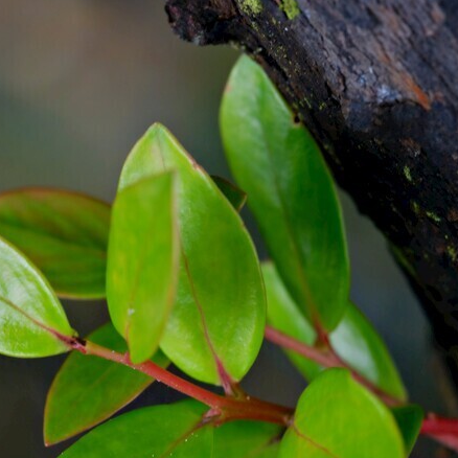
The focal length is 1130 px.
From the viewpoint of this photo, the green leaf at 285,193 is 19.8 cm away.
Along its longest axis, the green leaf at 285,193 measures 4.9 cm.
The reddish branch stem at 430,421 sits 21.7 cm from the camera.
